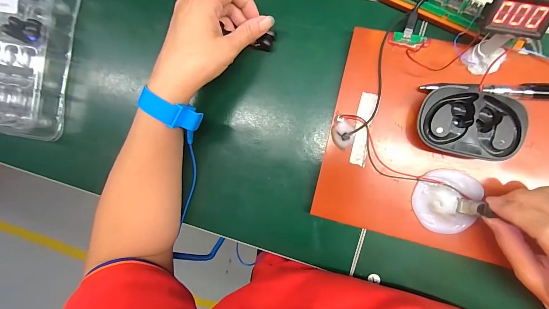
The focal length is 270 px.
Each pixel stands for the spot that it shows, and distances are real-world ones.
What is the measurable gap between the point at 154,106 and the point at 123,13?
6.88 inches

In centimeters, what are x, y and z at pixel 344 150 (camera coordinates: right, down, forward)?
(7.4, -0.4, 28.2)

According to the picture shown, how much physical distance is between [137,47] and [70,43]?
84 mm

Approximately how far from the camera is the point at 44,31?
1.129 ft

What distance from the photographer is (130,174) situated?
0.905ft

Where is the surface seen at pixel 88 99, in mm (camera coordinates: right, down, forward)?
(-250, -74, 385)

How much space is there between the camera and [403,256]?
0.286m

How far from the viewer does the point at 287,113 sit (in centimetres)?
31.2

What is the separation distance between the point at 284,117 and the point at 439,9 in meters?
0.189

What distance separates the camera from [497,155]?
0.754ft

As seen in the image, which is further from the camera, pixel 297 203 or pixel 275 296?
pixel 297 203

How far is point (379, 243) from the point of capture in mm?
288

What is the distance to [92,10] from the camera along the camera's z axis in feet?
1.182

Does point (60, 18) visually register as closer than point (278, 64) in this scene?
No

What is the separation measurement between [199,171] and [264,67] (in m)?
0.144

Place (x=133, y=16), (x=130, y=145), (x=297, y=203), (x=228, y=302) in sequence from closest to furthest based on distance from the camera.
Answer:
(x=228, y=302)
(x=130, y=145)
(x=297, y=203)
(x=133, y=16)

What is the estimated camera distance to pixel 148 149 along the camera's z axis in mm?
271

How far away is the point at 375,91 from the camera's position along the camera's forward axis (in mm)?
276

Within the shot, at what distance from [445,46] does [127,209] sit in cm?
35.3

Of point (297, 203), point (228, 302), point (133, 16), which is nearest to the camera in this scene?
point (228, 302)

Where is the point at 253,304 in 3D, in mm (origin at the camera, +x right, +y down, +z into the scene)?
(-17, 130, 234)

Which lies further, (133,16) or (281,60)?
(133,16)

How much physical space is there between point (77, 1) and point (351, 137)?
376mm
